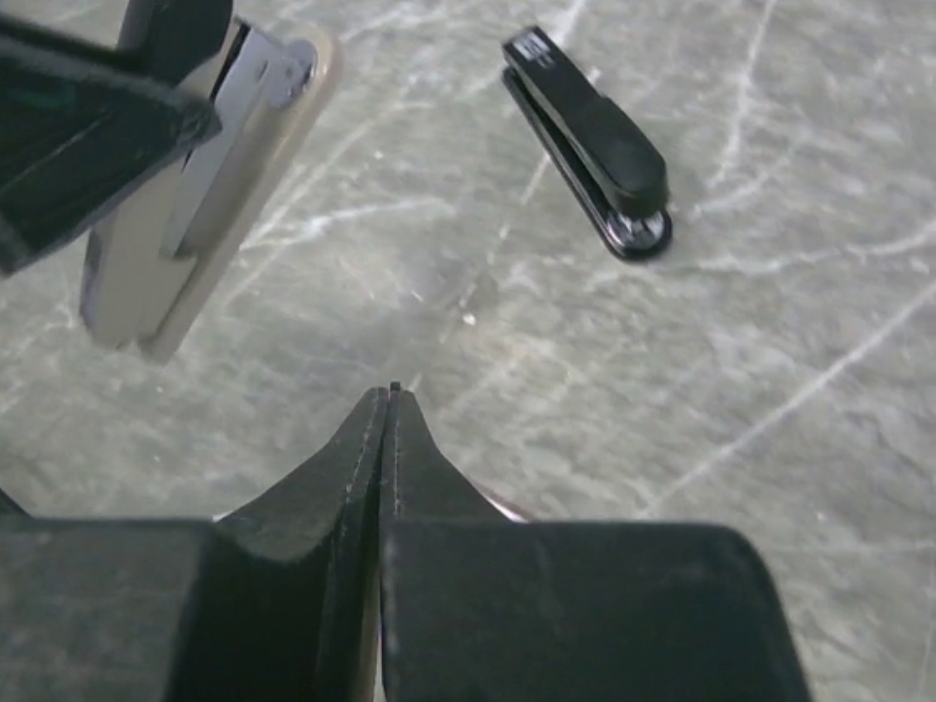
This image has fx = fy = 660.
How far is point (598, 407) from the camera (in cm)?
35.3
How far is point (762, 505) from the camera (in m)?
0.321
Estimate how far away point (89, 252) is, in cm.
24.5
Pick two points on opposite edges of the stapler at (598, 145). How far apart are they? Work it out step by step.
Real size ≈ 15.0 cm
Endpoints: (525, 28), (663, 248)
Size in pixels = √((663 - 525)² + (248 - 28)²) = 260 px
